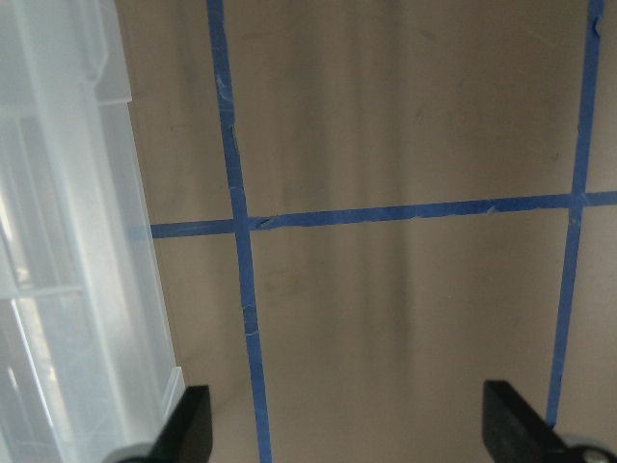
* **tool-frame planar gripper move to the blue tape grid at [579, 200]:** right 0.18 metres / up 0.06 metres
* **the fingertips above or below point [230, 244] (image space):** below
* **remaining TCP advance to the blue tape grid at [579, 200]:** 0.16 metres
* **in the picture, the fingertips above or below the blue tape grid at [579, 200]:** below
